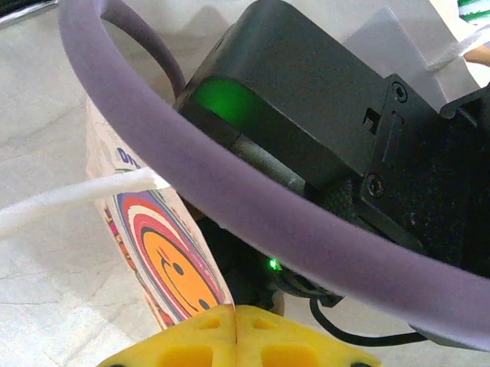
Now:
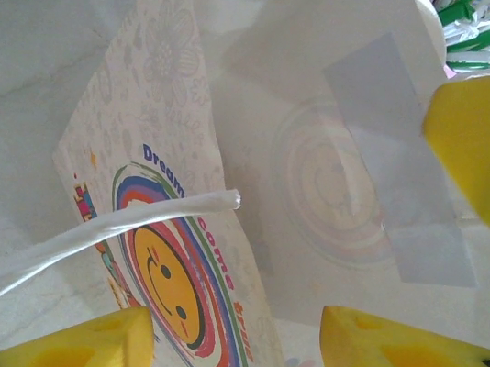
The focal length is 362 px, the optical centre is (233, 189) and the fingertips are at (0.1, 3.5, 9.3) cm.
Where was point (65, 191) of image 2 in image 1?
[100, 215]
